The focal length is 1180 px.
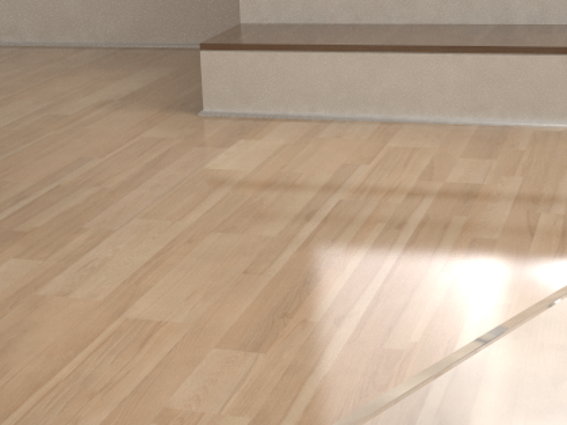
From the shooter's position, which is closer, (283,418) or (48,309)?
(283,418)

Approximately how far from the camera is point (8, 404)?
1.27 metres

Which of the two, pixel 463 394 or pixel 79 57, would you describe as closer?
pixel 463 394

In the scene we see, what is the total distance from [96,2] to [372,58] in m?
1.23

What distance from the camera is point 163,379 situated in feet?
4.31

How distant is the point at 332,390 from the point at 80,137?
3.89 ft

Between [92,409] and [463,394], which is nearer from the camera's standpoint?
[463,394]

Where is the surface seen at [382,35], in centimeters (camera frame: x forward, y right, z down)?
(239, 20, -35)

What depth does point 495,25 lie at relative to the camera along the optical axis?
8.05 ft

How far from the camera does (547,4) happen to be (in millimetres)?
2420

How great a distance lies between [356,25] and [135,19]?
0.93 meters

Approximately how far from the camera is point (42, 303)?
153 centimetres

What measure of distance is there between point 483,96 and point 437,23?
298 millimetres

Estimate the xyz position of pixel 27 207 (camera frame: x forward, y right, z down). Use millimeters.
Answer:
(1907, -406, -8)

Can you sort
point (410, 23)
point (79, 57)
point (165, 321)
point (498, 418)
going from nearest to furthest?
point (498, 418) < point (165, 321) < point (410, 23) < point (79, 57)

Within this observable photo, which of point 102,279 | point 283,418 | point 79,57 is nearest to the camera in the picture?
point 283,418

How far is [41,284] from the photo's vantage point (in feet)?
5.21

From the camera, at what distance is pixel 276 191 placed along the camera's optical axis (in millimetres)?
1932

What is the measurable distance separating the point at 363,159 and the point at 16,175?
606 mm

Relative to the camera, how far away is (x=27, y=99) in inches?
106

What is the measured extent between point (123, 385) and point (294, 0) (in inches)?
56.7

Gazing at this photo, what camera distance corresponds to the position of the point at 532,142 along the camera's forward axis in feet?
7.02

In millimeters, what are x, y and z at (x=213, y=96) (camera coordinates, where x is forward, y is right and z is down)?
(2437, -144, -235)
